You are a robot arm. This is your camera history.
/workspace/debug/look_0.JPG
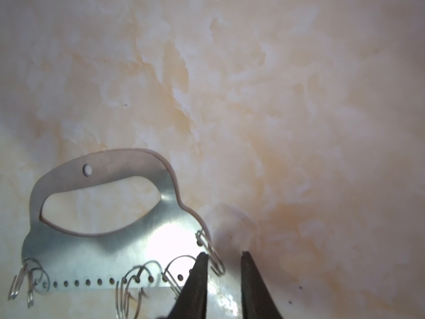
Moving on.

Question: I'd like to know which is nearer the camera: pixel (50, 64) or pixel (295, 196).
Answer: pixel (295, 196)

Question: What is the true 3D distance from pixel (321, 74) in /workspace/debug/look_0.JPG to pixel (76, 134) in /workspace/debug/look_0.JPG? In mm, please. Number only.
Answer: 155

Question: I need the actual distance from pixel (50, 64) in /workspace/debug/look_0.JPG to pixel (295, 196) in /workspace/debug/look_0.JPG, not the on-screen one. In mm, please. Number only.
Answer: 181

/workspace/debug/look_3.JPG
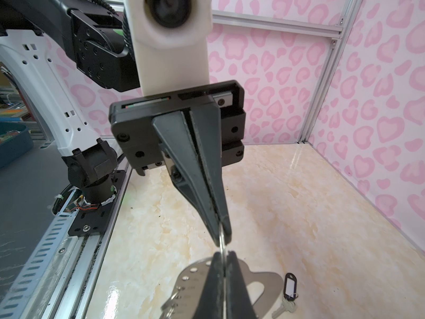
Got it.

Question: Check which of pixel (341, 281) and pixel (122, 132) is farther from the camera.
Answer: pixel (341, 281)

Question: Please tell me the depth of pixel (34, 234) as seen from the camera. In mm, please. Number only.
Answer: 397

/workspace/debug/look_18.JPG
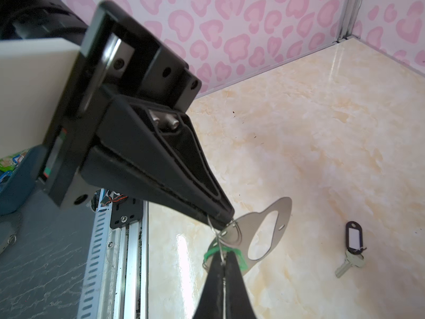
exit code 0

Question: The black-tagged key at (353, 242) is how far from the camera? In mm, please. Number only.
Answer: 263

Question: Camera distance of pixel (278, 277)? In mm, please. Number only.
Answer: 272

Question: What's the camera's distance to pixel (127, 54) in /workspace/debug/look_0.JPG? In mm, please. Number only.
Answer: 115

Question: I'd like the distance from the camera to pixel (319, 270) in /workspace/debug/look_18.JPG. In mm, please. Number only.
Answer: 261

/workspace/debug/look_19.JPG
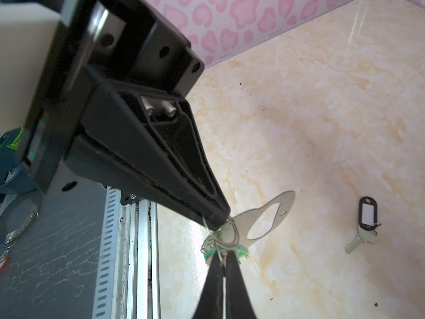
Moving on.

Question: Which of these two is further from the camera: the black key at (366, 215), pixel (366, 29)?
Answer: pixel (366, 29)

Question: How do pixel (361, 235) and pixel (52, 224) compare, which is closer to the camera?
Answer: pixel (361, 235)

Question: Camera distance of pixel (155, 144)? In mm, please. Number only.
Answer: 80

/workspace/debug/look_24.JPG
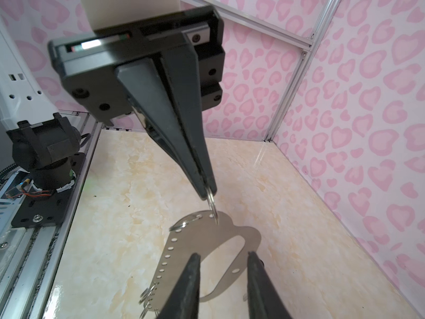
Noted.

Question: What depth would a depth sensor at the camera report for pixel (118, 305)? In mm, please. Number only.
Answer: 286

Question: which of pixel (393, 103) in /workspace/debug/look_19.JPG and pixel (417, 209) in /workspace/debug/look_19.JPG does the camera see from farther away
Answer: pixel (393, 103) in /workspace/debug/look_19.JPG

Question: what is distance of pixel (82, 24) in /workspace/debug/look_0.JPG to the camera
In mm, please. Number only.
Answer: 124

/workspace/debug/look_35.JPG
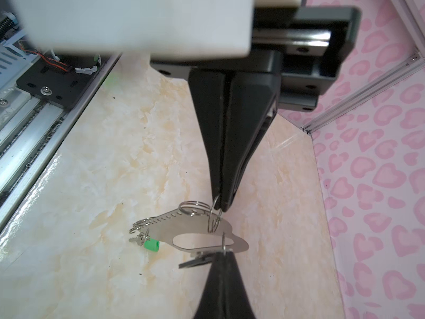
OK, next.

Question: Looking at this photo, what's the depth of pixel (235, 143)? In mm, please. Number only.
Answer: 96

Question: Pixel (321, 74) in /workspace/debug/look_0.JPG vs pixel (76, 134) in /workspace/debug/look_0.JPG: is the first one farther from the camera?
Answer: No.

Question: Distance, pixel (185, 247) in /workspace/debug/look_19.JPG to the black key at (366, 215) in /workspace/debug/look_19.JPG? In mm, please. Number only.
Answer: 296

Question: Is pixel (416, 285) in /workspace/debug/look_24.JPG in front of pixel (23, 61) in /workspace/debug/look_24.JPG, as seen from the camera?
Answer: No.

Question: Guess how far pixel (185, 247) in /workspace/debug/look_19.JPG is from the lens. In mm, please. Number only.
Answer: 326

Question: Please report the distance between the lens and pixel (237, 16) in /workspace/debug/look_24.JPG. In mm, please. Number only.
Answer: 564

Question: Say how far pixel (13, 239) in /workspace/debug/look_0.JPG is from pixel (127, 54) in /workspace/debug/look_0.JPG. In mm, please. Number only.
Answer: 165

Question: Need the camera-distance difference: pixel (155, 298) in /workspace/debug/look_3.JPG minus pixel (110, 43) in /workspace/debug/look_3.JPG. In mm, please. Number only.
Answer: 121

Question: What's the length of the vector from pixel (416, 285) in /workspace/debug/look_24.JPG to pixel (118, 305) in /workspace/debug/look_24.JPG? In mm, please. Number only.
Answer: 662

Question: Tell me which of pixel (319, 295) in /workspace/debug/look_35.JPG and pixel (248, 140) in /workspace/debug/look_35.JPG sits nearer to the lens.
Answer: pixel (248, 140) in /workspace/debug/look_35.JPG

